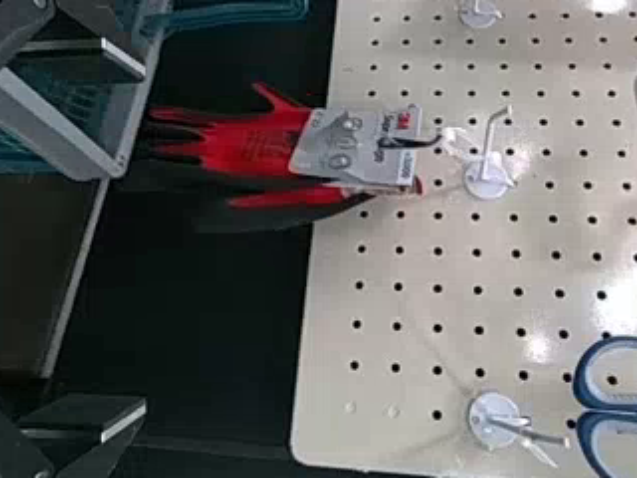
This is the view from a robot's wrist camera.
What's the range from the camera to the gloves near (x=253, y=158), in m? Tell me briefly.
Along the camera's viewing axis, the gloves near (x=253, y=158) is 0.322 m out.
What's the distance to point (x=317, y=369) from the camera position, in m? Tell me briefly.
Point (x=317, y=369) appears at a camera distance of 0.310 m.
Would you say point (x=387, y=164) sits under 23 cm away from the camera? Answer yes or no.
no
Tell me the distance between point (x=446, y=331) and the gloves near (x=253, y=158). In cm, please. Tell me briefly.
The direct distance between point (x=446, y=331) and the gloves near (x=253, y=158) works out to 18.8 cm.
